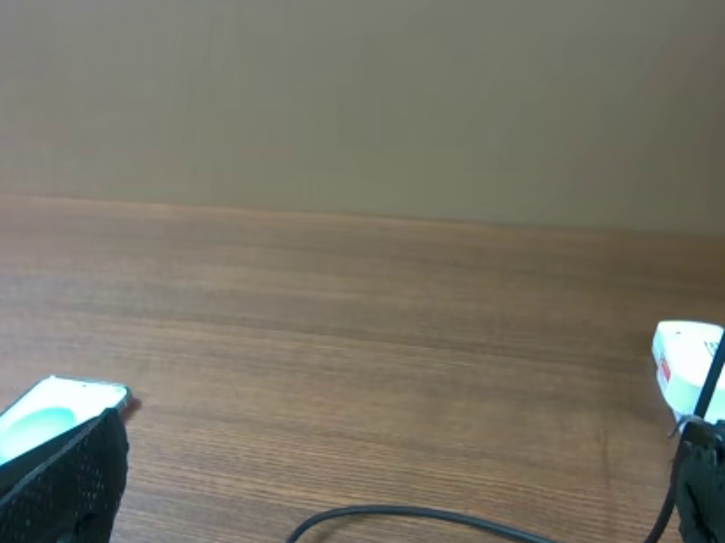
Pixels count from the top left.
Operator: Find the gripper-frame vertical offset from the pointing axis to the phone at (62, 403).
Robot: 17.4 cm down
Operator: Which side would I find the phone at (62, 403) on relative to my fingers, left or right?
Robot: Left
